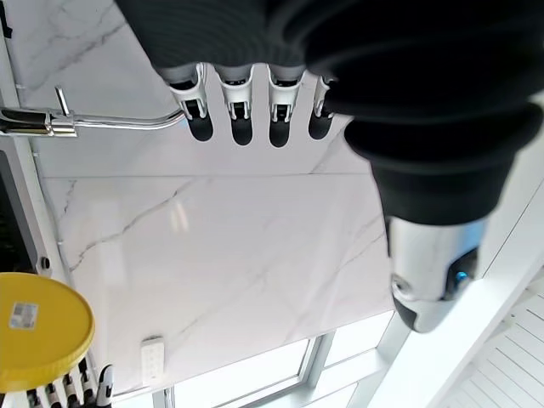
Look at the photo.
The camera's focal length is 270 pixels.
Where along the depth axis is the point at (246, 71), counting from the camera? ~10.2 cm
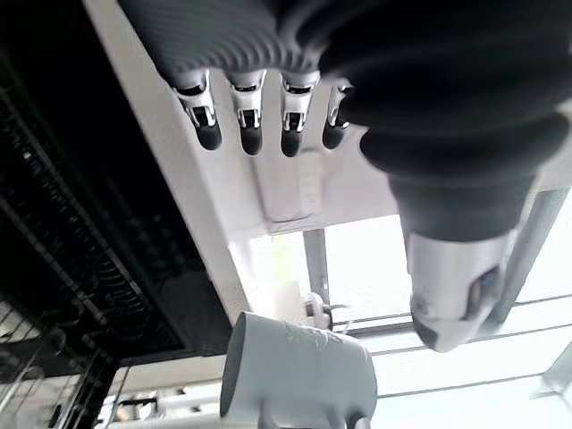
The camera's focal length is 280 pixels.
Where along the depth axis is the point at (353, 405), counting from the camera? ~21.3 cm
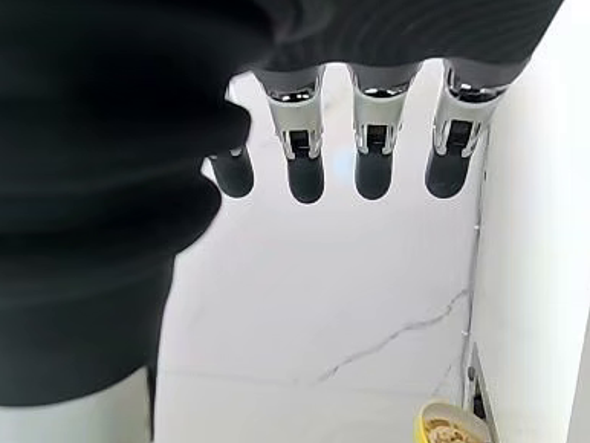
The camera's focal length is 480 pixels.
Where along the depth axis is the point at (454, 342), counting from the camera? ~88.8 cm
